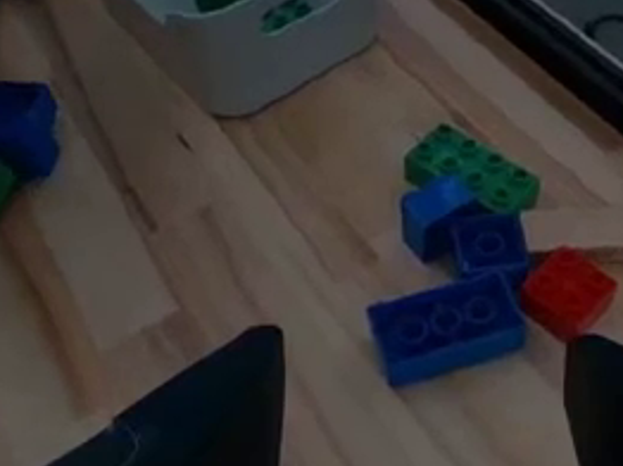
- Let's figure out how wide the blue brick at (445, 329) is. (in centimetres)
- Somewhere near 3.6 centimetres.
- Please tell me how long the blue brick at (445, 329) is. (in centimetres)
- I'd guess 6.4 centimetres.
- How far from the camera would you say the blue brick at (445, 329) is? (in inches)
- The camera is 13.5 inches from the blue brick at (445, 329).
